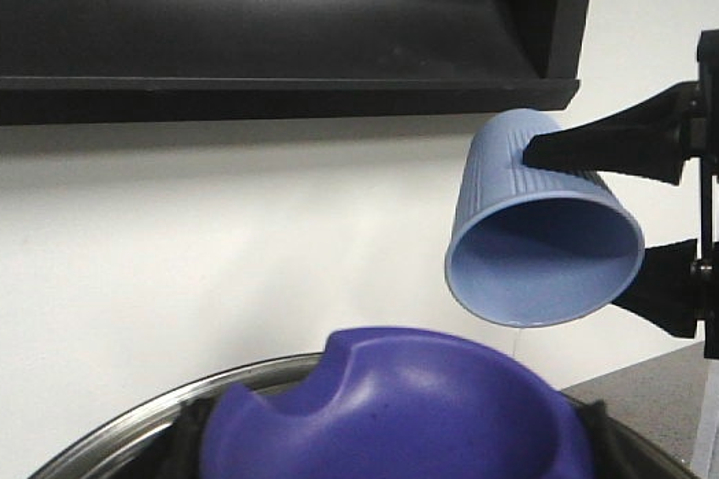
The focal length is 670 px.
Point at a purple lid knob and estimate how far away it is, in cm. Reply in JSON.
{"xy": [413, 478], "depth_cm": 9.9}
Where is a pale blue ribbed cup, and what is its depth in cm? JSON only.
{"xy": [548, 247], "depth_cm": 33.9}
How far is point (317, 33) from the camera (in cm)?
41.6
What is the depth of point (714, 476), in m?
0.57
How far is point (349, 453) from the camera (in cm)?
10.1
